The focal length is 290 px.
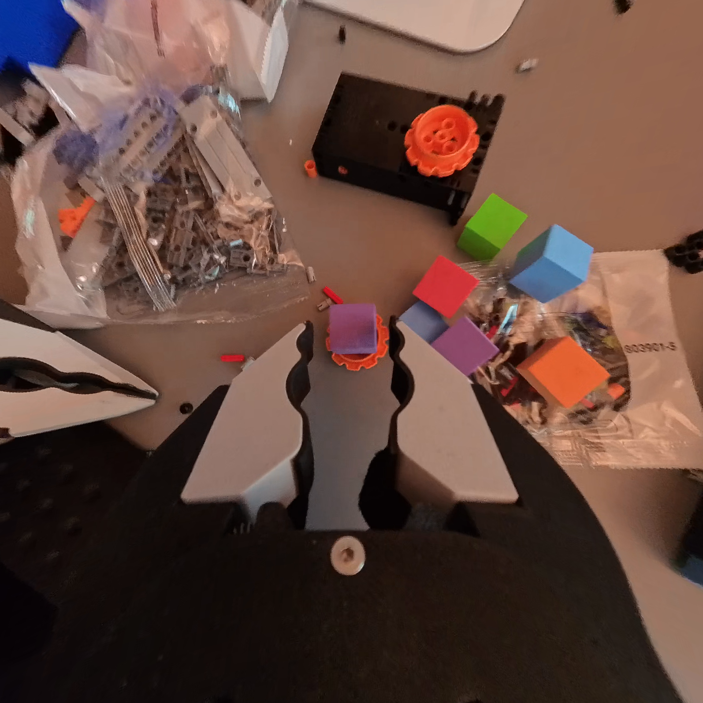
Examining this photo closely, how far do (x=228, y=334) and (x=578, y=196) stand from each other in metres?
0.250

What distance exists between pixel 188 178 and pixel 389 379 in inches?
7.69

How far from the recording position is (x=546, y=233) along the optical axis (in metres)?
0.155

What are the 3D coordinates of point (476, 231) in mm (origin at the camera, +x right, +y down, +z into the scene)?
(73, -70, 171)

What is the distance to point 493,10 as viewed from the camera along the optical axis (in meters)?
0.205

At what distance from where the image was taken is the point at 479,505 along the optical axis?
6.1cm

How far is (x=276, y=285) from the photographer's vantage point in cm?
20.3

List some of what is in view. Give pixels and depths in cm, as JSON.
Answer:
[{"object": "black block", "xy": [380, 140], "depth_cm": 18.3}, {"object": "red cube", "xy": [445, 285], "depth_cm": 15.5}, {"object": "grey table", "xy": [570, 159], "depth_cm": 19.3}, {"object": "orange cube", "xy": [563, 371], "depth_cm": 14.7}, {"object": "green cube", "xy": [491, 227], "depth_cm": 17.1}, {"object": "light-blue cube", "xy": [551, 262], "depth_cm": 14.7}]

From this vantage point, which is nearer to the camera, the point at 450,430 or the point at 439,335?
the point at 450,430

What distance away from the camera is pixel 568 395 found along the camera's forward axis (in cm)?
14.6

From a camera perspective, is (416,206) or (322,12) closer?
(416,206)

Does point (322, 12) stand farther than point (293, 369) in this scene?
Yes

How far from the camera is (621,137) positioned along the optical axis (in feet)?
0.626

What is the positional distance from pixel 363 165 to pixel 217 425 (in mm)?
178

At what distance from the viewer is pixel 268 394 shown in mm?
88

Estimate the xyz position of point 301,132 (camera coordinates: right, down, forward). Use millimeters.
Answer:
(-37, -161, 217)

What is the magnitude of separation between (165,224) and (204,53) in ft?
0.384

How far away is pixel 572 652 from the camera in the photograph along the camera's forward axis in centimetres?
4.0
